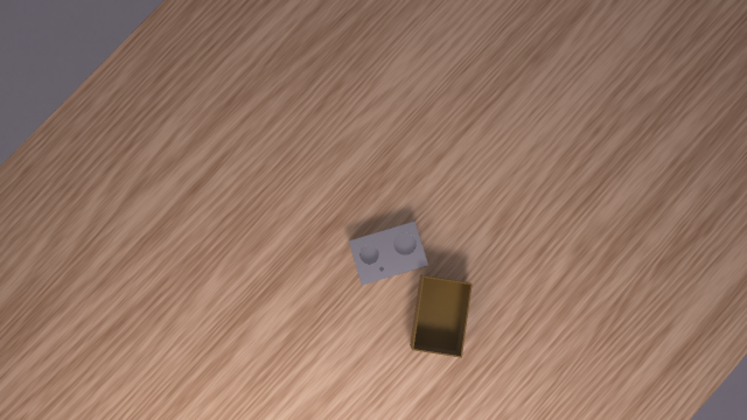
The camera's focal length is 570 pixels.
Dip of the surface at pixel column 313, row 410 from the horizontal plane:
0°
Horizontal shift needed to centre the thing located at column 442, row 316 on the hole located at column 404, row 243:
0.094 m
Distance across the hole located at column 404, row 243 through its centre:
0.027 m
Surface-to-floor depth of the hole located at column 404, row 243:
0.006 m
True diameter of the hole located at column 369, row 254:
0.023 m
